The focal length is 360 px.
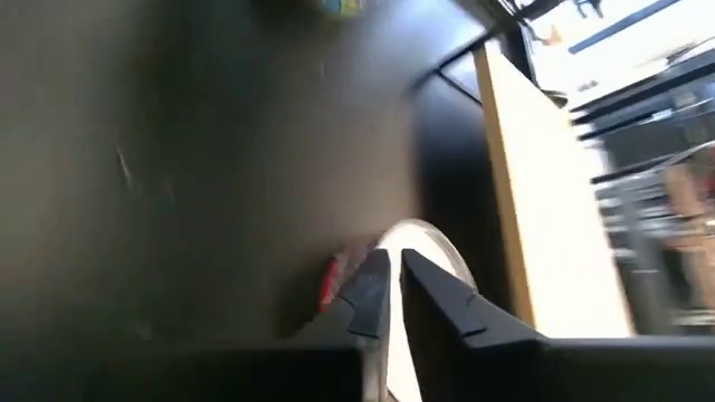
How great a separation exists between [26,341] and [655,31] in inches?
151.69

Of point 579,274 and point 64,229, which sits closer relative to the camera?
point 64,229

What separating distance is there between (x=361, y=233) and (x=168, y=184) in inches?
3.84

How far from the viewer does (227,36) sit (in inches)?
6.80

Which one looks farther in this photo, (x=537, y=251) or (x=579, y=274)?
(x=579, y=274)

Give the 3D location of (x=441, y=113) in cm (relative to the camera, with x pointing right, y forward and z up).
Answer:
(6.4, 29.6, 7.2)

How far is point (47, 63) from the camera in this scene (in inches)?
4.71

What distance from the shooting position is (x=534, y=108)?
32.1 cm

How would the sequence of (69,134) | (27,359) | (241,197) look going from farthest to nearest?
(241,197) > (69,134) > (27,359)

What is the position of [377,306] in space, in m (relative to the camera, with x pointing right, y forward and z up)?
(0.003, 0.070, -0.020)

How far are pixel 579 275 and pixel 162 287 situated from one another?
29.9cm

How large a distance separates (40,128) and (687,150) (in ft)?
11.04

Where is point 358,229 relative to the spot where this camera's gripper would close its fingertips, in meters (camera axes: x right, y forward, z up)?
(-0.013, 0.087, 0.003)

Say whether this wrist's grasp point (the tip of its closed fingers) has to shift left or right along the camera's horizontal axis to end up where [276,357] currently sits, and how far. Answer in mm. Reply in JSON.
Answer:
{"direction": "left", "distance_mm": 19}

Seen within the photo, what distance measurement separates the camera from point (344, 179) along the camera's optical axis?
0.654 ft

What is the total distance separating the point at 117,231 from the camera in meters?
0.12

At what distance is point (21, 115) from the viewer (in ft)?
0.36

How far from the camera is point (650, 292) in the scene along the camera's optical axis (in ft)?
7.40

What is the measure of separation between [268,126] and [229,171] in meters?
0.03

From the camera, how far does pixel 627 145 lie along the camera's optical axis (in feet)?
9.68

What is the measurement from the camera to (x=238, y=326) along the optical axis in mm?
139

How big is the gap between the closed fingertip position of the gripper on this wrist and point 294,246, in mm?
70

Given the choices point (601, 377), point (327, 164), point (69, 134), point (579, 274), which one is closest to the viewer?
point (601, 377)

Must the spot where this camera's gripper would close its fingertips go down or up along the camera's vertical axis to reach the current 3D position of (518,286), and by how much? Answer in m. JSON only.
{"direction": "down", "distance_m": 0.035}

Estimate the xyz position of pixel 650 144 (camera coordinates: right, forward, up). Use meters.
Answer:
(2.245, 2.803, 0.442)

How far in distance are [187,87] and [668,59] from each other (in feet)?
12.20

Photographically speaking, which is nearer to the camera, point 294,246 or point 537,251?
point 294,246
